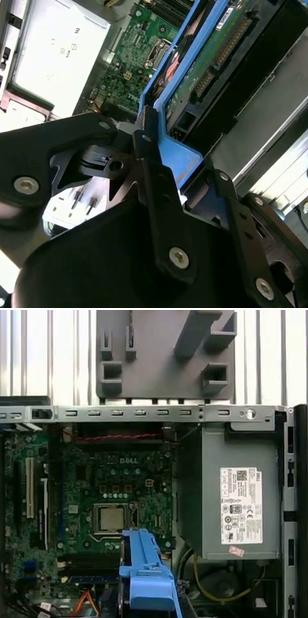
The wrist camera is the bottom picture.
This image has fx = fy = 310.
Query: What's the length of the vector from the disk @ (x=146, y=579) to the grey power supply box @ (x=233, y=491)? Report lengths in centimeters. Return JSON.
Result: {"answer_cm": 21.0}
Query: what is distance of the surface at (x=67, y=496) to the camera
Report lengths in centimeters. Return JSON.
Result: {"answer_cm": 44.6}
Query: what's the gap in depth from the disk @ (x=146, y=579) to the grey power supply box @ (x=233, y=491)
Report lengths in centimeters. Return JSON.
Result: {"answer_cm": 19.1}
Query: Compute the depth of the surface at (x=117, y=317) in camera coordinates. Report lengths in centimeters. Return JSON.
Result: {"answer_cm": 47.1}
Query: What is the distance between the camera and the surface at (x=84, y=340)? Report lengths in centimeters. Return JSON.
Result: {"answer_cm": 47.3}
